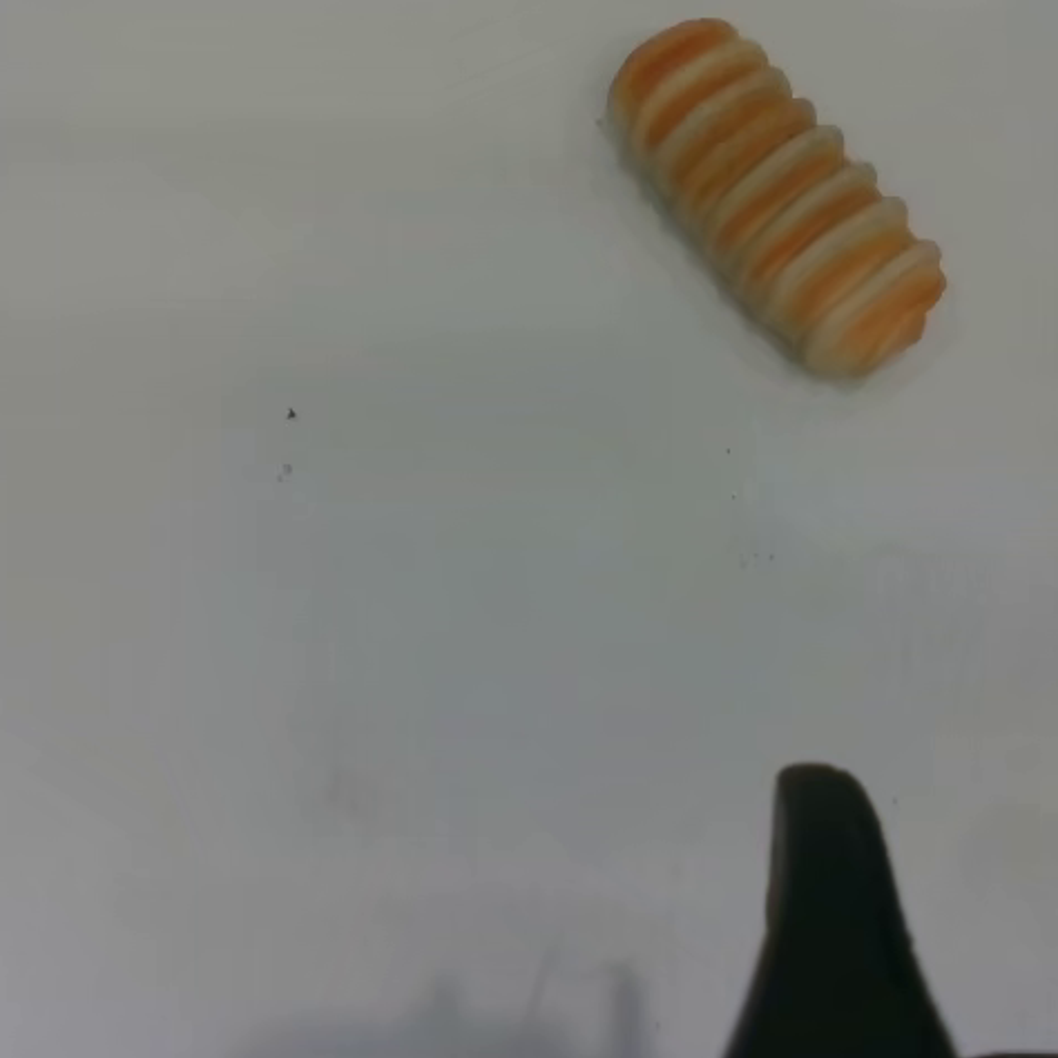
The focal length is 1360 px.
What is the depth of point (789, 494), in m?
0.478
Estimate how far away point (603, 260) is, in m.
0.502
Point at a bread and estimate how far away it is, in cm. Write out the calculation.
Pixel: (777, 190)
Edge pixels: (639, 45), (902, 349)
Size in the image = √((902 - 639)² + (349 - 45)²) = 402 px
Real size ≈ 14.6 cm
Distance from the camera = focal length · real size / size in the image = 1360 · 14.6 / 402 = 49.4 cm
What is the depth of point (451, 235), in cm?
50.1
